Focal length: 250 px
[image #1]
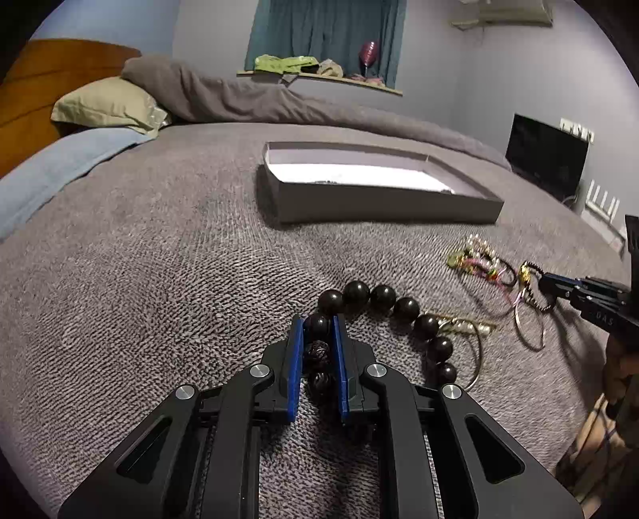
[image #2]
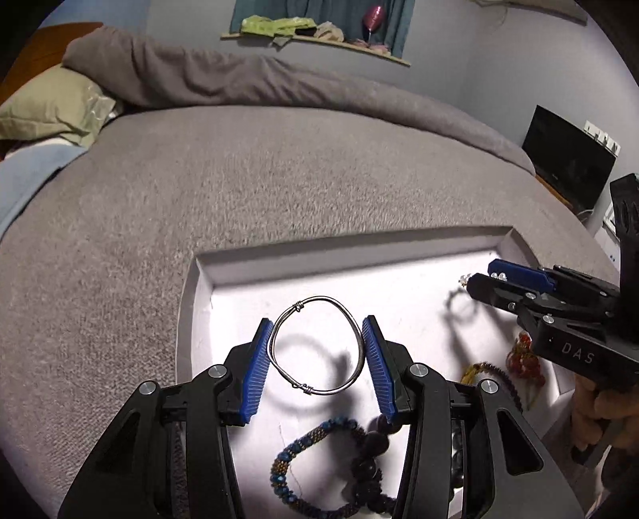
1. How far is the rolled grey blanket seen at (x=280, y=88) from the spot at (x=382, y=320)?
Around 63.7 cm, point to point.
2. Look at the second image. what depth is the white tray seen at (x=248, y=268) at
I'd estimate 15.4 cm.
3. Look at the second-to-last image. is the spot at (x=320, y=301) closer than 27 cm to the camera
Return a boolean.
True
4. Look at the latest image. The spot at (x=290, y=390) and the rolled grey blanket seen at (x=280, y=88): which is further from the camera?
The rolled grey blanket seen at (x=280, y=88), it's more distant.
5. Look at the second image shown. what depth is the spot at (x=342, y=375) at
About 13.2 cm.
